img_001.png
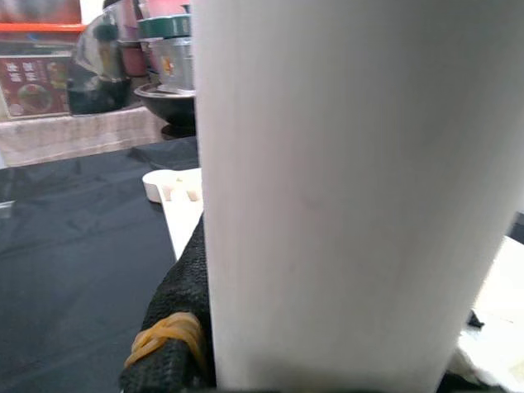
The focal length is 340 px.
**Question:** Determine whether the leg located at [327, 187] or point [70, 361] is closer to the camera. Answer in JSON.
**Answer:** {"answer": "leg located at [327, 187]"}

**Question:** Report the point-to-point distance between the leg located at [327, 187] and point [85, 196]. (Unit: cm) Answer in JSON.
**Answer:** {"answer_cm": 56.1}

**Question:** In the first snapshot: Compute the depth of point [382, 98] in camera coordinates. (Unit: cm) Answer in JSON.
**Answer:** {"answer_cm": 4.3}

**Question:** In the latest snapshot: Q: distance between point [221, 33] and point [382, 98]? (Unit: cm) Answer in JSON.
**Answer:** {"answer_cm": 2.4}

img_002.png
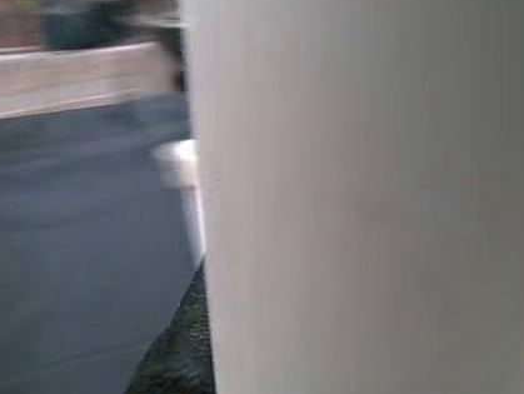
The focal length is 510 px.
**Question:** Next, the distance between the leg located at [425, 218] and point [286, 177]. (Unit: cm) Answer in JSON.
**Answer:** {"answer_cm": 1.4}

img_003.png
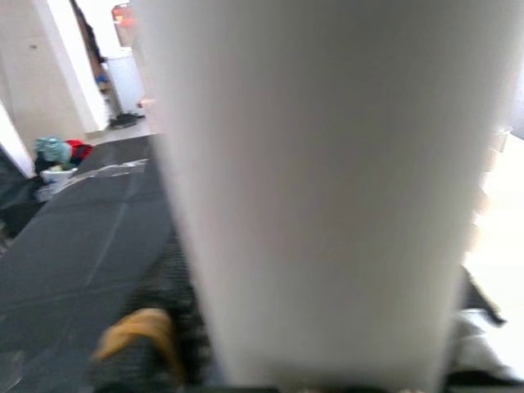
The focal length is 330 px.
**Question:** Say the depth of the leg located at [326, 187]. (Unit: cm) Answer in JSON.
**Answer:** {"answer_cm": 4.9}

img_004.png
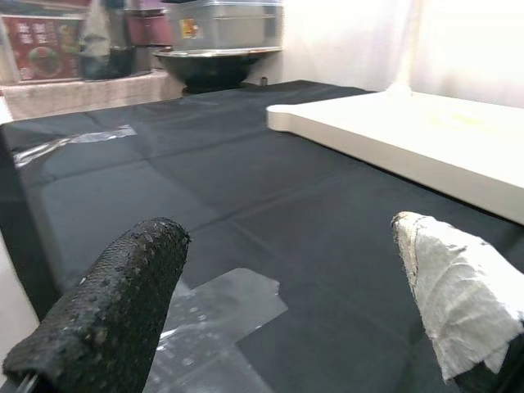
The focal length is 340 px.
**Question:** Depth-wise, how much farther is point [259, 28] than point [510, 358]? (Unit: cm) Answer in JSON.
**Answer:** {"answer_cm": 95.2}

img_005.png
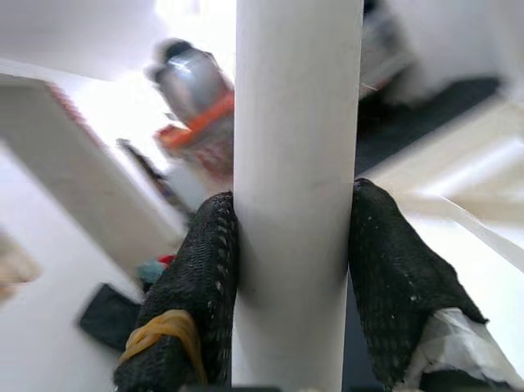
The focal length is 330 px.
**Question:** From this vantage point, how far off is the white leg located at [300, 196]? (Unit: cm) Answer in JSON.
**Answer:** {"answer_cm": 7.5}

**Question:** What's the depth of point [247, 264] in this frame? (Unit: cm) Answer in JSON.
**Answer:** {"answer_cm": 8.3}

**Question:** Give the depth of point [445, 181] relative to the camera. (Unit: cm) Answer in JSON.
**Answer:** {"answer_cm": 44.5}

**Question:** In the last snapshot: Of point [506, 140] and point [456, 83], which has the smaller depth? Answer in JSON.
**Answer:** {"answer": "point [506, 140]"}

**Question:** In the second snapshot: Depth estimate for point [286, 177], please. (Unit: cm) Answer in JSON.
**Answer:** {"answer_cm": 5.1}

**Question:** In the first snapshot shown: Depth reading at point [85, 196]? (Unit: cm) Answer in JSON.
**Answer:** {"answer_cm": 52.8}

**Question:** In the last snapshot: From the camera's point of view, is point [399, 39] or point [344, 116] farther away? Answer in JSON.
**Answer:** {"answer": "point [399, 39]"}

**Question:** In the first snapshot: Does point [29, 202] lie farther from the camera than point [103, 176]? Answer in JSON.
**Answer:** {"answer": false}

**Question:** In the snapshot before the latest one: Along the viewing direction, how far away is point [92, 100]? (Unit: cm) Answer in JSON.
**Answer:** {"answer_cm": 107.9}

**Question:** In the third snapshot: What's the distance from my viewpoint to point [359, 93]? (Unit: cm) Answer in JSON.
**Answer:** {"answer_cm": 4.4}

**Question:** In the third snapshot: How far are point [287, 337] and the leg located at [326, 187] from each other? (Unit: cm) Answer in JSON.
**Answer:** {"answer_cm": 3.4}

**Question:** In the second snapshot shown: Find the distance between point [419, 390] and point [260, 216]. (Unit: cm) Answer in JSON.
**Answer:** {"answer_cm": 2.7}

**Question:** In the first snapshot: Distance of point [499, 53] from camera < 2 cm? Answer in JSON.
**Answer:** {"answer": false}

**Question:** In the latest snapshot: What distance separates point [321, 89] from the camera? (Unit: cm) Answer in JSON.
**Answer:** {"answer_cm": 7.1}

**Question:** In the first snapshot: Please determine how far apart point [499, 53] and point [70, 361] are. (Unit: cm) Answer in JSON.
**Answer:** {"answer_cm": 32.7}

